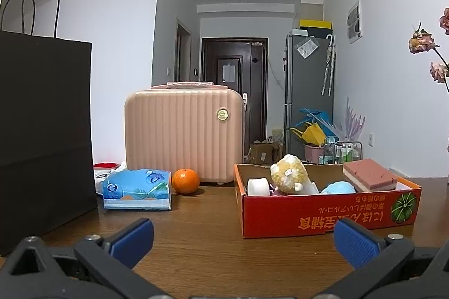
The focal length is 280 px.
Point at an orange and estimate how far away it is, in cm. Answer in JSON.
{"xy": [186, 181], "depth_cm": 61.7}
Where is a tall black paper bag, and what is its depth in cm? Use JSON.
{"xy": [25, 133], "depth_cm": 33.0}
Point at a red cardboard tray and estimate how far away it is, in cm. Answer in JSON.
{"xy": [326, 218], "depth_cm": 42.6}
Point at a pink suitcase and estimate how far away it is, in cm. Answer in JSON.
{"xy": [184, 133], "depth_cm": 67.5}
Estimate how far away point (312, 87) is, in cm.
316.2
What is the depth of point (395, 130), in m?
1.606
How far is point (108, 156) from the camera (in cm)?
293.3
